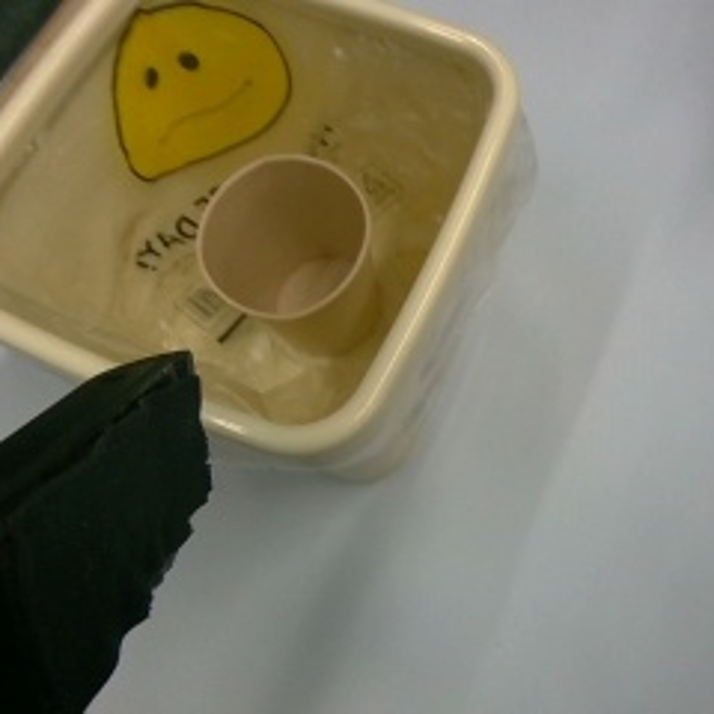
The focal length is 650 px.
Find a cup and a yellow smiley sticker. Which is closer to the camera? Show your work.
Cup: pixel (287, 221), depth ~ 31.4 cm
Yellow smiley sticker: pixel (197, 66), depth ~ 26.4 cm
Depths: 26.4 < 31.4
Closer to the camera: yellow smiley sticker
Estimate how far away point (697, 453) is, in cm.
32.5
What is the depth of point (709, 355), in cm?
34.0
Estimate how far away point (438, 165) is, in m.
0.286
